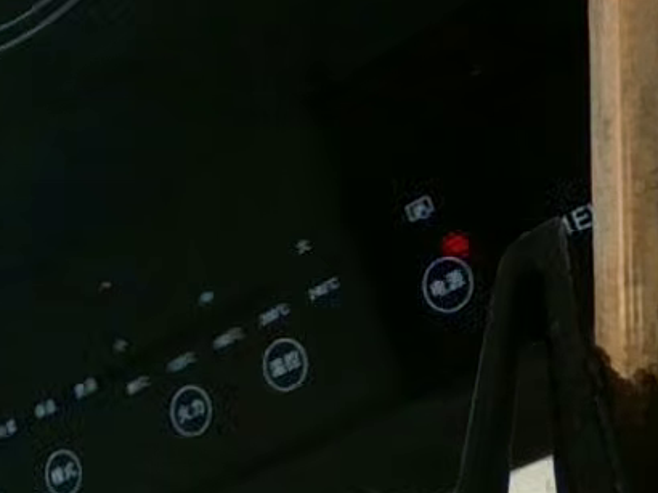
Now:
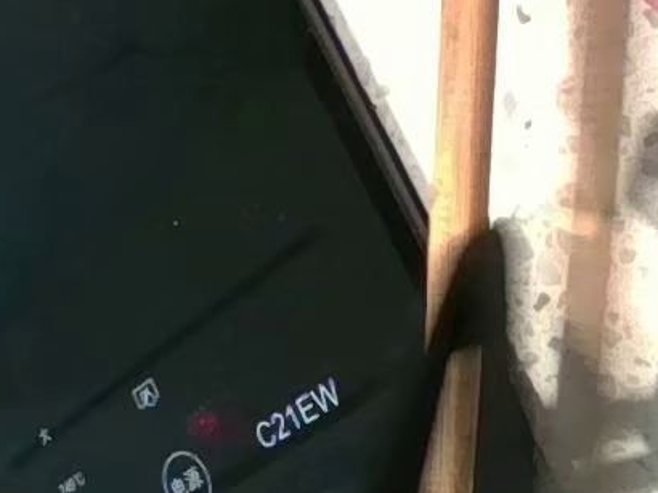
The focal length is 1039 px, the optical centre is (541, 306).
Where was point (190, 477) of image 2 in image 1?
[451, 279]
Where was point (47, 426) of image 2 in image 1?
[307, 238]
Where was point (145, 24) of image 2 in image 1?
out of view
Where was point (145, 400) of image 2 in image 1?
[417, 214]
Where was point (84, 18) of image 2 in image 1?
out of view
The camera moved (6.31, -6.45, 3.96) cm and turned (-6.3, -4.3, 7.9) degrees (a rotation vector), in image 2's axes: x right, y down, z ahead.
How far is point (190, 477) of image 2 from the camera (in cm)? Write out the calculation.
In image 1: (451, 279)
Lens distortion: small
Corrected for the turn = (451, 279) rotated by (6.3, 4.3, -7.9) degrees = (518, 172)
Disparity in x = 518 - 190 = 328 px
Pixels from centre = 518 - 541 = -23 px
Depth = (focal length × move right - pixels from centre × move ahead) / disparity = (1039 × 6.31 - (-23) × 3.96) / 328 = (6556.09 - (-91.08)) / 328 = 6647.17 / 328 = 20.3 cm
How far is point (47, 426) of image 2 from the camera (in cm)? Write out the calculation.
In image 1: (307, 238)
Lens distortion: small
Corrected for the turn = (307, 238) rotated by (6.3, 4.3, -7.9) degrees = (370, 152)
Disparity in x = 370 - 47 = 323 px
Pixels from centre = 370 - 541 = -171 px
Depth = (focal length × move right - pixels from centre × move ahead) / disparity = (1039 × 6.31 - (-171) × 3.96) / 323 = (6556.09 - (-677.16)) / 323 = 7233.25 / 323 = 22.4 cm
